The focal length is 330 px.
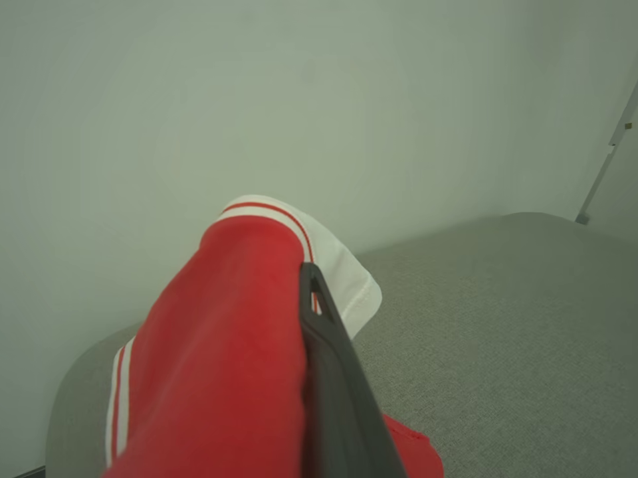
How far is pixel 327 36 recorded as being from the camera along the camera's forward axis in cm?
35.3

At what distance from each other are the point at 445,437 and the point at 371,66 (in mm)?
385

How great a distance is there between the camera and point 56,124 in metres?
0.285

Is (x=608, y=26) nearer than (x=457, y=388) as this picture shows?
No

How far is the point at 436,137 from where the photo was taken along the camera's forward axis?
0.483 metres

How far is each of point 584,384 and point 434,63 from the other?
1.295 ft

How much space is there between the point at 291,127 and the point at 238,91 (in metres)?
0.070

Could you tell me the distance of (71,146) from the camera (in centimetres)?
29.7

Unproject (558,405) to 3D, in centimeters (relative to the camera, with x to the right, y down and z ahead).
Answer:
(21.7, 15.0, 28.2)

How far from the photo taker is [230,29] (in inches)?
12.26

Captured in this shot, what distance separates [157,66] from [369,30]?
0.224 m

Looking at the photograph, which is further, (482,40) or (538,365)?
(482,40)

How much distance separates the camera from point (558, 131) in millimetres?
639

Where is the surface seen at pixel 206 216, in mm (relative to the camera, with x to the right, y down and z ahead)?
(-135, -28, 392)

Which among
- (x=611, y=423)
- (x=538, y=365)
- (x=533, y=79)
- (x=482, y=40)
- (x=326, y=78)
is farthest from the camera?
(x=533, y=79)

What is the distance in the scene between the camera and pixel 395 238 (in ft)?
1.801

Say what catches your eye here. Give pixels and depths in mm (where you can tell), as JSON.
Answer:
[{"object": "clothing", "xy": [227, 344]}, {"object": "seat", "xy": [514, 319], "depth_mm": 377}]

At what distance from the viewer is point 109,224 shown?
34.6 centimetres
